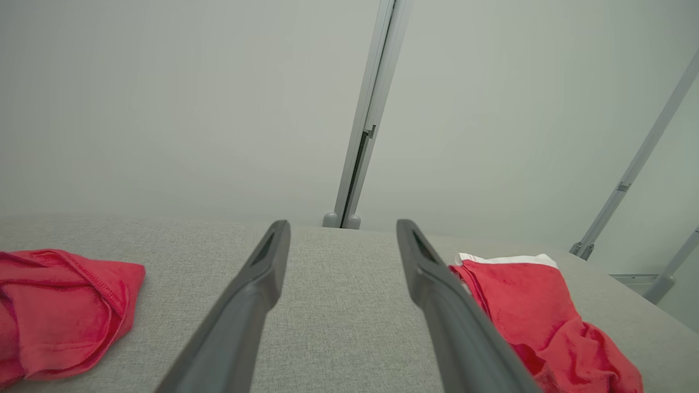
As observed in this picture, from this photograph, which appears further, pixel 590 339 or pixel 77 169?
pixel 77 169

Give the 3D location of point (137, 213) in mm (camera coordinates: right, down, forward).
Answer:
(-531, 14, 655)

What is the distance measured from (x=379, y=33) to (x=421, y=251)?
0.65 meters

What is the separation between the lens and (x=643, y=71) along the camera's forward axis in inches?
30.21

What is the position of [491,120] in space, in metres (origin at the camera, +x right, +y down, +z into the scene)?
(0.395, -0.243, 0.745)

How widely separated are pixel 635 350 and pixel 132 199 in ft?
3.18

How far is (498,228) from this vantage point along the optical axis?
93.9cm

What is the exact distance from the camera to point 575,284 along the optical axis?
1.460ft

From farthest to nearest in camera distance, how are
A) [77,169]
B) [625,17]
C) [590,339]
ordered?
[625,17] → [77,169] → [590,339]

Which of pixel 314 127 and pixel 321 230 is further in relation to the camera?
pixel 314 127

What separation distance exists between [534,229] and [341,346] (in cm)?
101.3

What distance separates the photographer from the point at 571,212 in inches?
38.46

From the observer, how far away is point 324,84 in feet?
2.01

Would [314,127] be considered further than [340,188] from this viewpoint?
No

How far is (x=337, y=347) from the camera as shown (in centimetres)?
23.1

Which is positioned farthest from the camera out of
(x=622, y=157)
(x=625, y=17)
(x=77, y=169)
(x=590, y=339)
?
(x=622, y=157)

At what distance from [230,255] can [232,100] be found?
0.42m

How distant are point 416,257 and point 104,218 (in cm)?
44.0

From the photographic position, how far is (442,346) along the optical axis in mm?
65

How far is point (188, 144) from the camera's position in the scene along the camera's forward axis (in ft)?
2.00

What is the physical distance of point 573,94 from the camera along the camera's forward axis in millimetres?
757

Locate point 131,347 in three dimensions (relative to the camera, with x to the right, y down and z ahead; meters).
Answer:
(-0.164, 0.105, 0.193)

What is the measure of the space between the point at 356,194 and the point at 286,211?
201 millimetres
